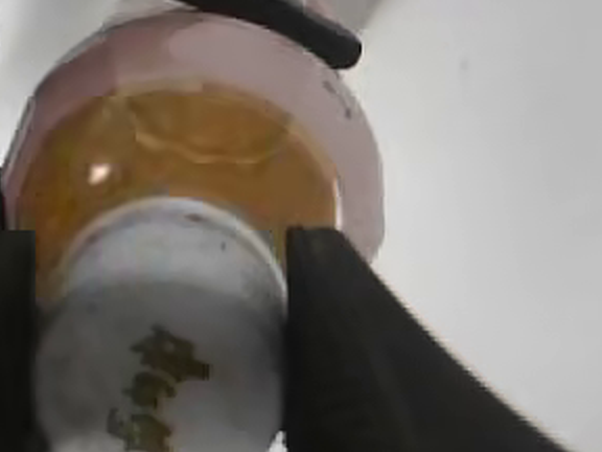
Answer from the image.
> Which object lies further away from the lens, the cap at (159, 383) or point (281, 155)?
point (281, 155)
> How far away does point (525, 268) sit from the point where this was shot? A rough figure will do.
~343 mm
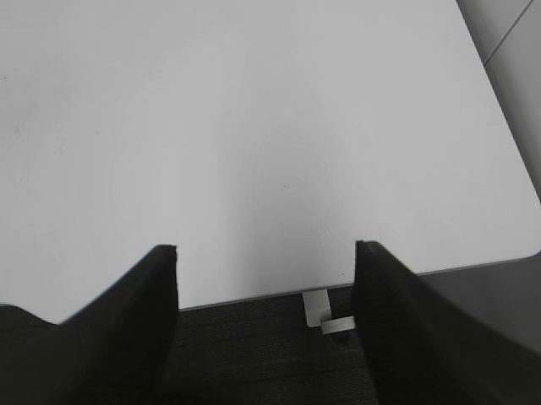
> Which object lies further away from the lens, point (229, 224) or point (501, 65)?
point (501, 65)
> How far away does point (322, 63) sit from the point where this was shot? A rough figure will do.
~396 mm
